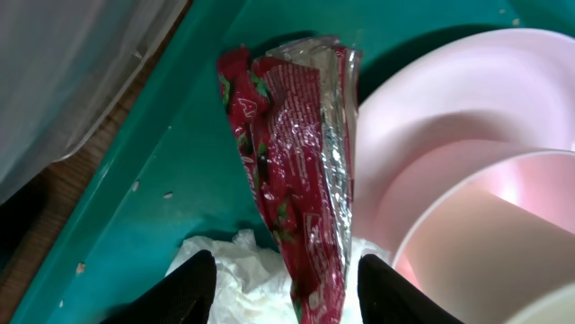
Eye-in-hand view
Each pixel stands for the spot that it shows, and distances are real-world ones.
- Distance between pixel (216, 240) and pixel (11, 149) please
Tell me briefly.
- ~4.5 inches
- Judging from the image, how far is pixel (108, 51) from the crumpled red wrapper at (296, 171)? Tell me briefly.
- The distance is about 4.0 inches.
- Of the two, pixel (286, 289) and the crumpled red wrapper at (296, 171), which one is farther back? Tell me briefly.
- My answer is pixel (286, 289).
